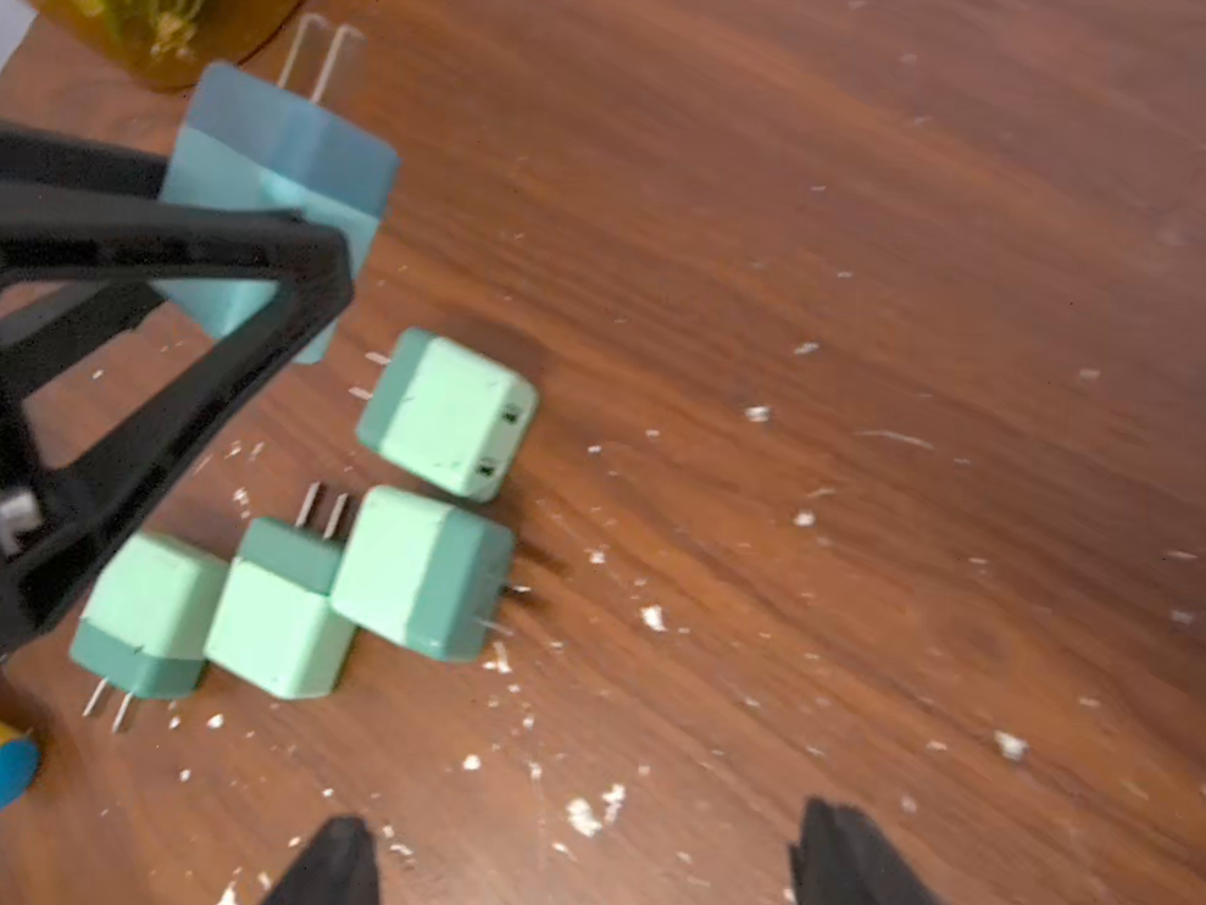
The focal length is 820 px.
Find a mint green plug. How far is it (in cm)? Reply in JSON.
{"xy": [446, 414], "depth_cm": 27.4}
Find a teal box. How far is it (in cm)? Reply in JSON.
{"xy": [268, 150], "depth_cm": 16.1}
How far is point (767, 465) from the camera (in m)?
0.26
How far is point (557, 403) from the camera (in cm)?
29.1
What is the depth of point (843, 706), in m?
0.23
